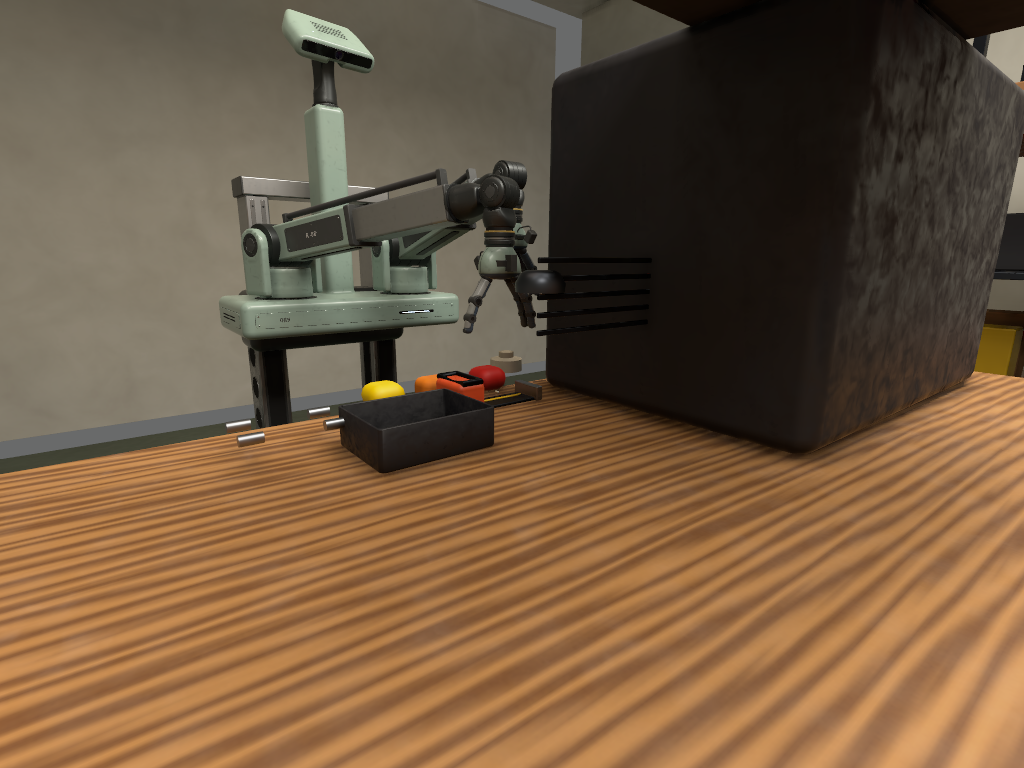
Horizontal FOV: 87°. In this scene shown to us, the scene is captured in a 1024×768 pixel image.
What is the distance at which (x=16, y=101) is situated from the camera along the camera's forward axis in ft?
10.000

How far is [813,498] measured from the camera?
624mm

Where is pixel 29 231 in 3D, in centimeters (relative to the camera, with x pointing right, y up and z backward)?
(-283.6, 89.6, -318.1)

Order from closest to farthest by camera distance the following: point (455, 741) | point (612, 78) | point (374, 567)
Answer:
point (455, 741) → point (374, 567) → point (612, 78)

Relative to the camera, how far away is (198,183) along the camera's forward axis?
365.1 centimetres

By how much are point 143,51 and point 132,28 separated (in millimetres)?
124

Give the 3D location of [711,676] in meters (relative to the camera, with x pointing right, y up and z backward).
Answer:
(0.132, -0.194, -0.358)

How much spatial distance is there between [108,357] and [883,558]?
425.3 cm

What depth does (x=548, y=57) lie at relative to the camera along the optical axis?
5.207 metres

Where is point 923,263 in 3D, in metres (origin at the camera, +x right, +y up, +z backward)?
(0.652, 0.191, -0.858)

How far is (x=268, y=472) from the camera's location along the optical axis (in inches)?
27.04

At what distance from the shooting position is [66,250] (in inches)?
129.85

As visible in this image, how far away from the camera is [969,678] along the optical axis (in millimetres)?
358

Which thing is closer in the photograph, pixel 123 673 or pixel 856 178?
pixel 123 673

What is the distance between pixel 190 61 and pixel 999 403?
4435 millimetres

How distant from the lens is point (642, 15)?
4.297 m

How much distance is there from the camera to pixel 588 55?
4775 millimetres

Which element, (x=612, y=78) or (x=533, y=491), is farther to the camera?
(x=612, y=78)

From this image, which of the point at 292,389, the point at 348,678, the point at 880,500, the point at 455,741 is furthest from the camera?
the point at 292,389

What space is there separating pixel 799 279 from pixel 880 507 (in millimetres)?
292

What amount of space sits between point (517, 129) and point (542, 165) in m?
0.433

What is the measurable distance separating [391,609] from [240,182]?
1.385 metres

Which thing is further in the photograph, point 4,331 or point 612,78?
point 4,331
